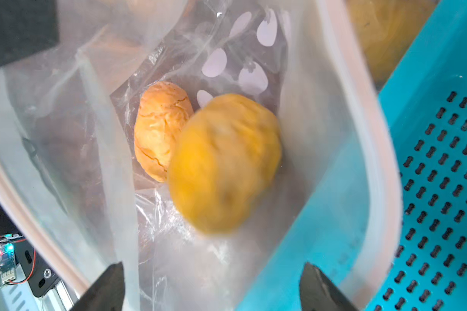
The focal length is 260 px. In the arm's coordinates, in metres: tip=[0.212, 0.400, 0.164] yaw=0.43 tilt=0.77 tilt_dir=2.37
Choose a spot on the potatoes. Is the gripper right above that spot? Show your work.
Potatoes: at (160, 130)
Where the gripper would land: (265, 230)
Offset right in the picture ≈ -0.077 m
Offset up in the picture ≈ 0.078 m
Picture right, in the arm's axes = (cos(yaw), sin(yaw)) = (cos(0.43), sin(0.43)) = (0.909, 0.417)
Picture up, in the arm's axes = (-sin(yaw), cos(yaw)) = (-0.417, 0.909)
Move = offset right * picture right + offset up * picture up = -0.077 * (0.909, 0.417) + 0.078 * (-0.417, 0.909) = (-0.103, 0.039) m
Goal = tip + move = (0.212, 0.400) + (-0.103, 0.039) = (0.109, 0.439) m
Distance to move = sqrt((-0.103)^2 + 0.039^2) = 0.110 m
Lined up (within 0.02 m)? 0.110 >= 0.02, so no
